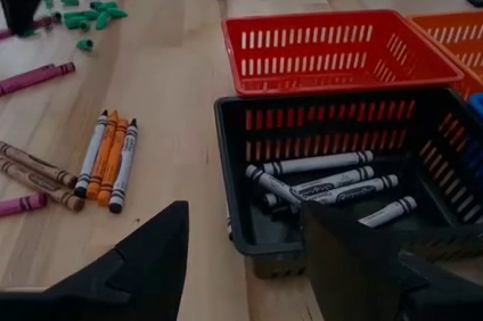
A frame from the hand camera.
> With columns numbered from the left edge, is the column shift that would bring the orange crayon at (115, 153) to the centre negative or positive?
positive
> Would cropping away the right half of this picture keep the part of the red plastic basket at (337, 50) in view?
no
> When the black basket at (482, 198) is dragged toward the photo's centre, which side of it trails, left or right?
right
